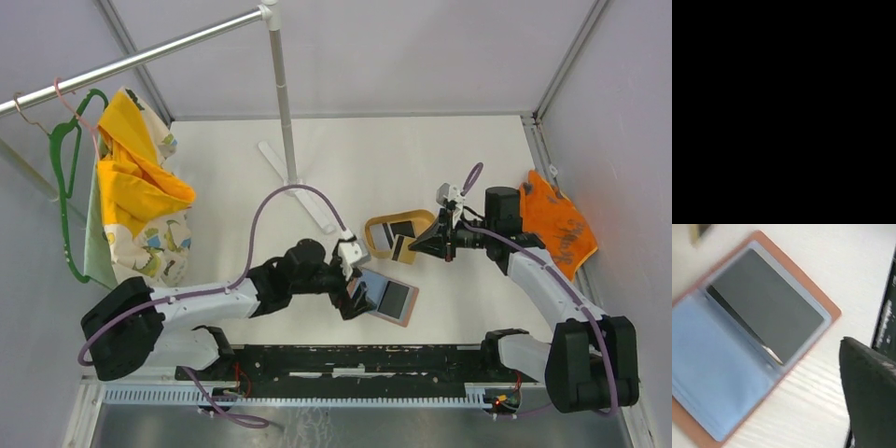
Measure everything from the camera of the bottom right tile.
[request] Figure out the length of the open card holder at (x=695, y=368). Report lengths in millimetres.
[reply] 137
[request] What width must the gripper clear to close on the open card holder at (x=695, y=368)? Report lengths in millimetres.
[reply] 96
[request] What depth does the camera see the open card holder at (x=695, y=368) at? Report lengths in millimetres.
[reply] 249
